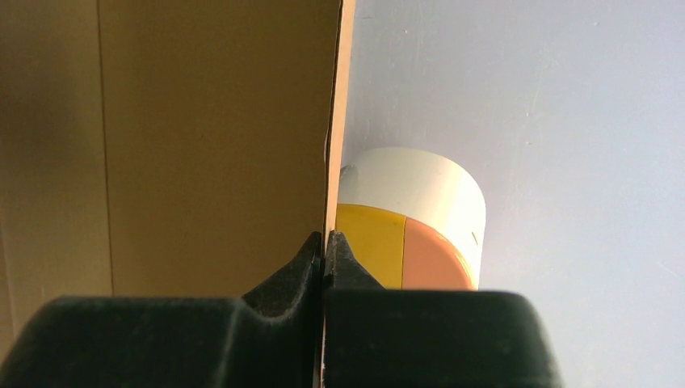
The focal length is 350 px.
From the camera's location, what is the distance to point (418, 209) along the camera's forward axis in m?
0.36

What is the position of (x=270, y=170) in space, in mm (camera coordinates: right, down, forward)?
(-36, -13, 175)

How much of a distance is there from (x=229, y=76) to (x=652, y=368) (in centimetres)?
68.7

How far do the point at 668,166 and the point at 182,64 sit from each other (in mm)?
564

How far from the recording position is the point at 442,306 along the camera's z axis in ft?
0.11

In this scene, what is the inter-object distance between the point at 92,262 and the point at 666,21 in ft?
2.05

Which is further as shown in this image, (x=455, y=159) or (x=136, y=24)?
(x=455, y=159)

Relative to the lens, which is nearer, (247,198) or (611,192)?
(247,198)

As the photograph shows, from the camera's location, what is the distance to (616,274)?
496mm

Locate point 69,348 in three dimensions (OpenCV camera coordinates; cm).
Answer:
(-2.4, 1.3, 3.0)

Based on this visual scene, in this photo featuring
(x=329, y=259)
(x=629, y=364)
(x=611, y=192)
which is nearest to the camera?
(x=329, y=259)

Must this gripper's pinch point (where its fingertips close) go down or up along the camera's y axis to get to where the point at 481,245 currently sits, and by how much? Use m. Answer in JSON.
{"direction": "down", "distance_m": 0.040}

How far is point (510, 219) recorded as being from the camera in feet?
1.74

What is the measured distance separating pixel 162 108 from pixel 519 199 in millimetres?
491

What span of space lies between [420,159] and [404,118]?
12.6 cm

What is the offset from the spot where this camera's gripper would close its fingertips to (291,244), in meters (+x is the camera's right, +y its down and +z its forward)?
(-0.018, 0.006, 0.028)

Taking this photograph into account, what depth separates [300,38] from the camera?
163mm

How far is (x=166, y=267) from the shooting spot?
0.666 ft

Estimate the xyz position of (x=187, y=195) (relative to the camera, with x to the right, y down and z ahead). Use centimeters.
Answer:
(-8.6, -0.1, 19.3)

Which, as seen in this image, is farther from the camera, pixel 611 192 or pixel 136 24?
pixel 611 192

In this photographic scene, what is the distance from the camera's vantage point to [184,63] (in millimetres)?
186

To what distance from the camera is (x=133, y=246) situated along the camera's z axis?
0.21 m

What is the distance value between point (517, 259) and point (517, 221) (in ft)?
0.21

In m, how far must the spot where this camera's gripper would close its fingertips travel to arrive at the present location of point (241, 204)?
0.06

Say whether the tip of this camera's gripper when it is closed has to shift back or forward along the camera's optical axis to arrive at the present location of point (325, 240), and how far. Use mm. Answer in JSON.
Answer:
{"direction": "back", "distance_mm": 18}

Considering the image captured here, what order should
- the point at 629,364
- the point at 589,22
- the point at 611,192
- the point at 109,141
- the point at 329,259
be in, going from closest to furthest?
the point at 329,259, the point at 109,141, the point at 589,22, the point at 611,192, the point at 629,364

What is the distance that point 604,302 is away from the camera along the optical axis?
1.677 feet
